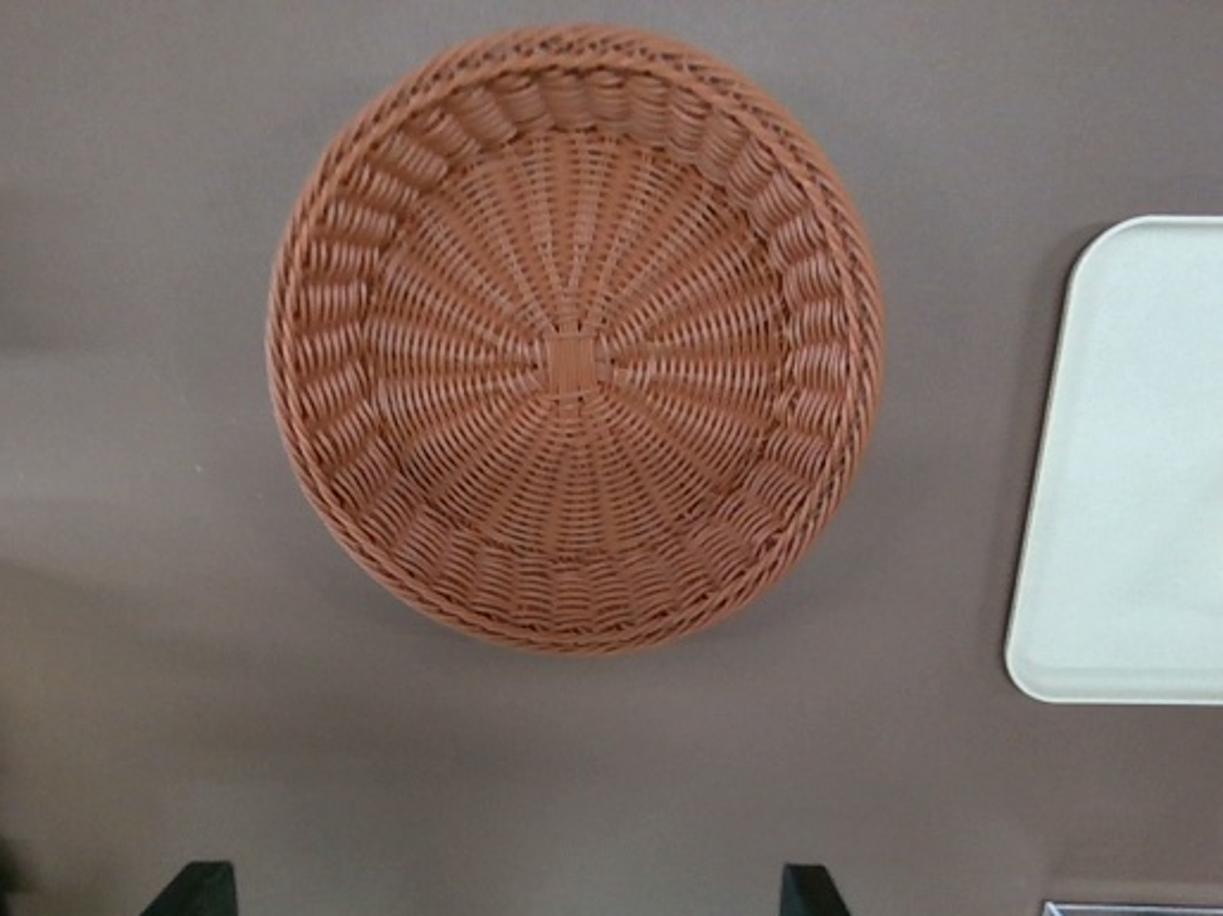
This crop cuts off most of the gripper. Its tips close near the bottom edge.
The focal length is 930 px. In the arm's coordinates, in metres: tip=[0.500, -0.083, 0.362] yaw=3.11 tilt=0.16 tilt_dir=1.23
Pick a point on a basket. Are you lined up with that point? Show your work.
Basket: at (574, 331)
Going straight down, the gripper lands at: (589, 471)
Offset right in the image ≈ -0.006 m
Offset up in the image ≈ 0.074 m
Image right, in the arm's axes = (cos(yaw), sin(yaw)) = (cos(3.11), sin(3.11)) = (-1.000, 0.032)
Image up, in the arm's axes = (-sin(yaw), cos(yaw)) = (-0.032, -1.000)
Move = offset right * image right + offset up * image up = -0.006 * (-1.000, 0.032) + 0.074 * (-0.032, -1.000) = (0.004, -0.074) m
New position = tip + move = (0.500, -0.083) + (0.004, -0.074) = (0.504, -0.157) m
Length of the move = sqrt(0.004^2 + (-0.074)^2) = 0.074 m
Lined up (within 0.02 m)? 0.074 >= 0.02, so no
